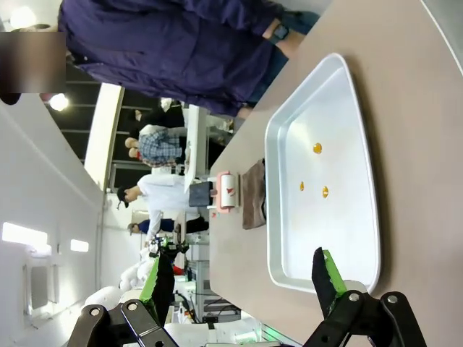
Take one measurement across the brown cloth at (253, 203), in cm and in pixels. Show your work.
Actual size ~ 16.4 cm
Endpoints: (253, 166), (254, 228)
Apparent size = sqrt((254 - 253)**2 + (228 - 166)**2) = 62 px
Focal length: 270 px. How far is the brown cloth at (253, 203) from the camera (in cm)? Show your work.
Depth = focal length * actual size / apparent size = 270 * 16.4 / 62 = 71.4 cm
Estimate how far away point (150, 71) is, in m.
0.688
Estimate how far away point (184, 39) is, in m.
0.611
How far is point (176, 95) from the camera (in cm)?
81.3
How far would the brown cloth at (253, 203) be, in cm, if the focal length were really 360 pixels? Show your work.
Depth = focal length * actual size / apparent size = 360 * 16.4 / 62 = 95.2 cm
